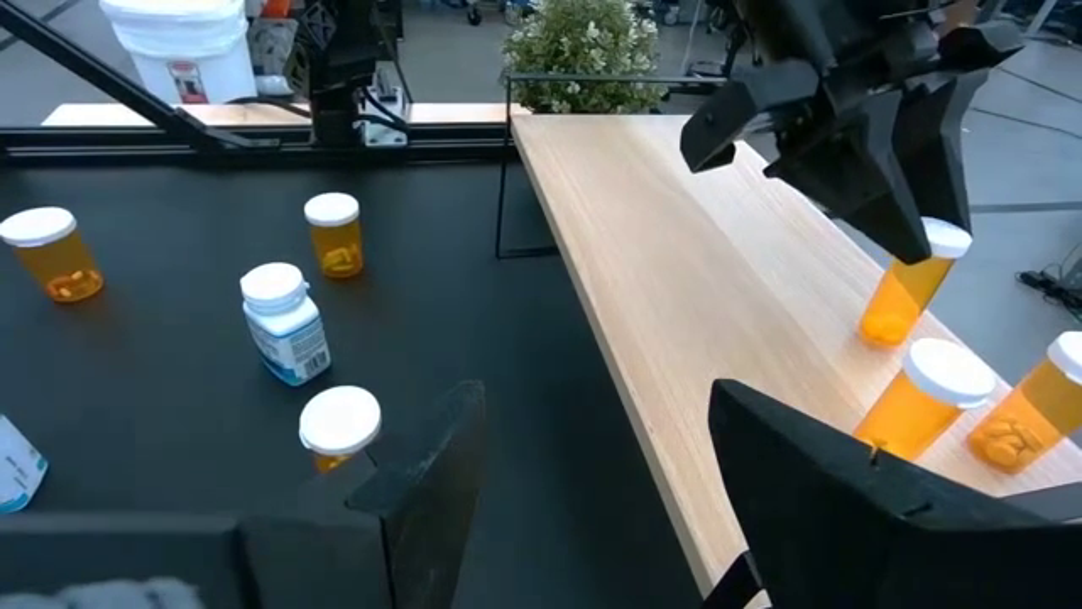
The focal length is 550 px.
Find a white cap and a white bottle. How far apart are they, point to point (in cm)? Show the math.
White cap: at (340, 415), depth: about 31.5 cm
White bottle: at (279, 307), depth: about 37.1 cm
Offset in the image plane: about 8.8 cm
Depth offset = 37.1 - 31.5 = 5.6 cm
Straight-line distance = sqrt(offset in the image plane^2 + depth offset^2) = sqrt(8.8^2 + 5.6^2) = 10.4 cm
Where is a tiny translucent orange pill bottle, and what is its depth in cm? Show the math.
Position in the image: (910, 281)
Edge pixels: (868, 343), (951, 225)
Apparent size = sqrt((951 - 868)^2 + (343 - 225)^2) = 144 px
True size: about 6.8 cm
Distance = focal length * true size / apparent size = 550 * 6.8 / 144 = 26.0 cm
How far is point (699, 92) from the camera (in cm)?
309.1
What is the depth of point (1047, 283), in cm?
204.8
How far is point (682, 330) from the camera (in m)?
0.278
